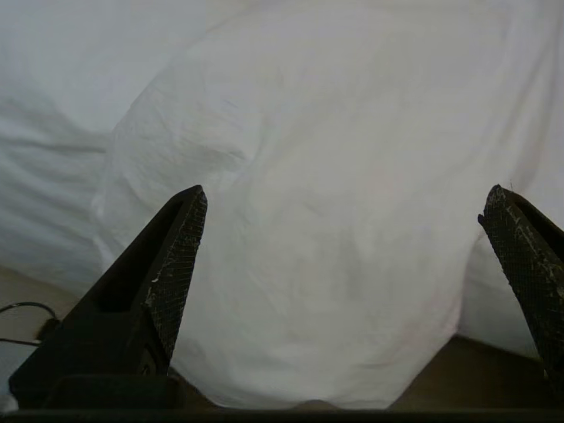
Report the point-to-point distance between the spot at pixel (319,87) and the spot at pixel (406,150).
[A] 11 centimeters
[B] 53 centimeters
[C] 18 centimeters
[D] 31 centimeters
A
Tell me the distance between the spot at pixel (80,74) and the spot at pixel (288,234).
[A] 5 centimeters
[B] 9 centimeters
[C] 16 centimeters
[D] 30 centimeters
D
is the spot at pixel (357,240) closer than 20 centimeters to the camera
[A] Yes
[B] No
B
Give me the range from the camera to the spot at pixel (80,74).
[A] 64 centimeters
[B] 44 centimeters
B
How far off is the spot at pixel (319,87) from whoever took this picture?
[A] 21 centimeters
[B] 63 centimeters
[C] 37 centimeters
[D] 110 centimeters
C
Which one's further back, the spot at pixel (70,163) or the spot at pixel (288,234)?
[A] the spot at pixel (70,163)
[B] the spot at pixel (288,234)
A
